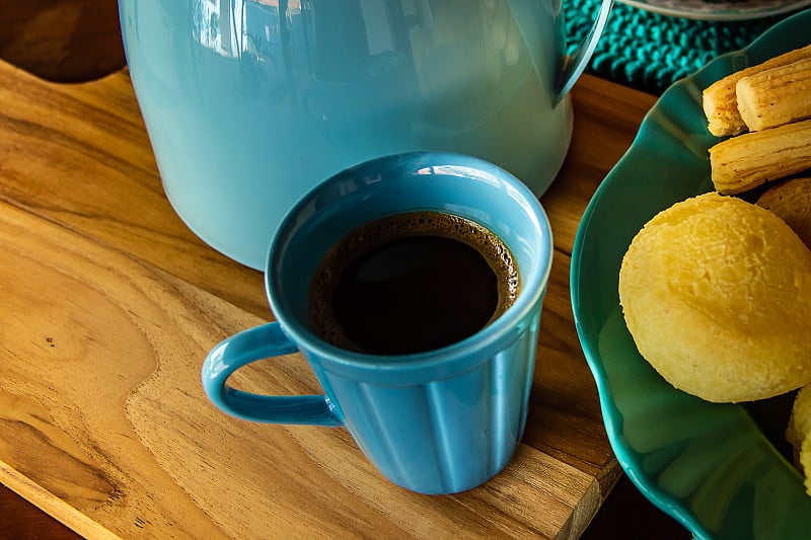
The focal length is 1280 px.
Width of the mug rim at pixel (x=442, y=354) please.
Best guess: 0.075 metres.

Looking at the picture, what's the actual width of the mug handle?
0.028 metres wide.

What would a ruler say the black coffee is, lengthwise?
Probably 0.063 metres.

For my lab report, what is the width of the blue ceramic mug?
0.093 metres

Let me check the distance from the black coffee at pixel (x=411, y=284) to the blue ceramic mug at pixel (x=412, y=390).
~0.053 metres

